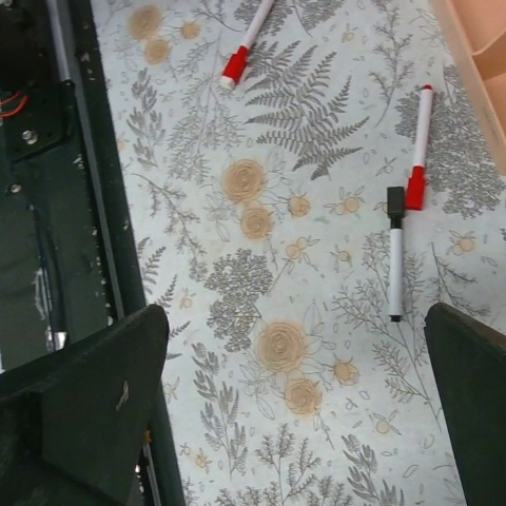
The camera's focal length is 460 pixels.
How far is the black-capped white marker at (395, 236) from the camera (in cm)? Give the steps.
True size ≈ 10.4 cm
Opposite edges: (395, 187), (395, 322)
Size in the image = 322 - 187 = 135 px
Depth = focal length × true size / size in the image = 460 × 10.4 / 135 = 35.4 cm
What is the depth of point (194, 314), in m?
0.39
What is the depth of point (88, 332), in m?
0.41
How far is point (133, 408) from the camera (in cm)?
11.9
